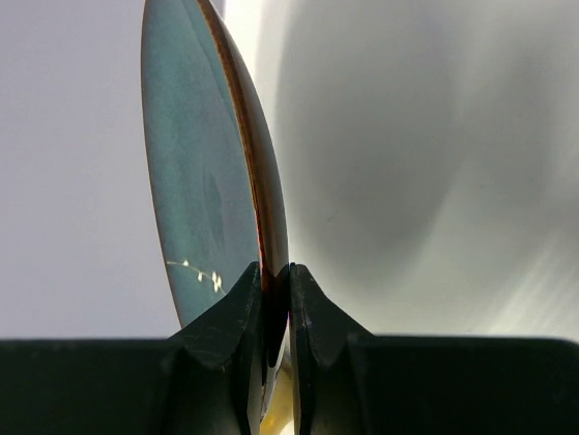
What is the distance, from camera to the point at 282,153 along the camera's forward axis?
310mm

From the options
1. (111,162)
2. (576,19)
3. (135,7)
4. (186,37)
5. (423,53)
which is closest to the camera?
(576,19)

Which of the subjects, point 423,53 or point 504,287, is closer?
point 504,287

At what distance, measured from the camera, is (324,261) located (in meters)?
0.27

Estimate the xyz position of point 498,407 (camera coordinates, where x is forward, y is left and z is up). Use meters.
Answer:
(0.030, -0.015, -0.014)

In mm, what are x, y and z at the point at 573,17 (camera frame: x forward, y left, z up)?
(124, -86, 61)

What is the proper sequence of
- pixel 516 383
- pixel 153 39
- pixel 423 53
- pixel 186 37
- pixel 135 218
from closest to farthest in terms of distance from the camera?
1. pixel 516 383
2. pixel 423 53
3. pixel 186 37
4. pixel 153 39
5. pixel 135 218

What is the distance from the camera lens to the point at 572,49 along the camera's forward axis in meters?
0.12

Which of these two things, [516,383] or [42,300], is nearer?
[516,383]

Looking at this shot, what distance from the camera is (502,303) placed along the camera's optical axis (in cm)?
15.7

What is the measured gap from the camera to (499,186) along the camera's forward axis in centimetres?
15.2

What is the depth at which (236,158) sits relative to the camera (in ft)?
0.64

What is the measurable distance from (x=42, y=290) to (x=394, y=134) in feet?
1.68

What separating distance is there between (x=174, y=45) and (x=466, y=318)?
0.636 feet

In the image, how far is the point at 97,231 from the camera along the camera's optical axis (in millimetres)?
511

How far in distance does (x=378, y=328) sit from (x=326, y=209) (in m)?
0.08

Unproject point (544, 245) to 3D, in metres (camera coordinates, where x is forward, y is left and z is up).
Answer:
(0.140, -0.086, -0.010)

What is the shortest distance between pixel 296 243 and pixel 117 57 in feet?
0.92

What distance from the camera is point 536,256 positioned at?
0.470 ft

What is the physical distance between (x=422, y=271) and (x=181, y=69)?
163 millimetres

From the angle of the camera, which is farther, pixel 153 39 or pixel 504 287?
pixel 153 39

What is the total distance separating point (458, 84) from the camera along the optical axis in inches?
6.43

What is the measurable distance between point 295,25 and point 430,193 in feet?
0.52
